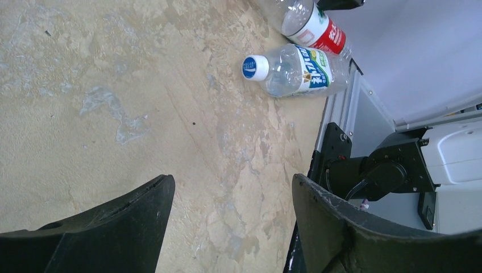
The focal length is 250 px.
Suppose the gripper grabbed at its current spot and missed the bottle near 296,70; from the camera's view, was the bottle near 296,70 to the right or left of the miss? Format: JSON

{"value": "right"}

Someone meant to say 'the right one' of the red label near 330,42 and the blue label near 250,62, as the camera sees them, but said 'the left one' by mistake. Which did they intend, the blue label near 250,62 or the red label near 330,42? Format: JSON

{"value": "the red label"}

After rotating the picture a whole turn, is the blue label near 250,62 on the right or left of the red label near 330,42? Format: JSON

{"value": "left"}

